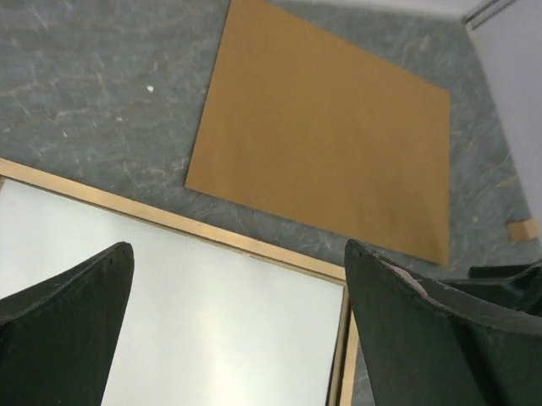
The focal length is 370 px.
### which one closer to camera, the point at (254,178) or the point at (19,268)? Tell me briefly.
That's the point at (19,268).

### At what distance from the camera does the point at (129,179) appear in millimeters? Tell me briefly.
It's 387 mm away.

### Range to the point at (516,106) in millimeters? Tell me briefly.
Roughly 721 mm.

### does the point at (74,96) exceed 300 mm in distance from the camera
Yes.

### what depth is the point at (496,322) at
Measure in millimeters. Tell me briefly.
About 72 mm from the camera.

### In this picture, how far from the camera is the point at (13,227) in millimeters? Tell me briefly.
Approximately 324 mm.

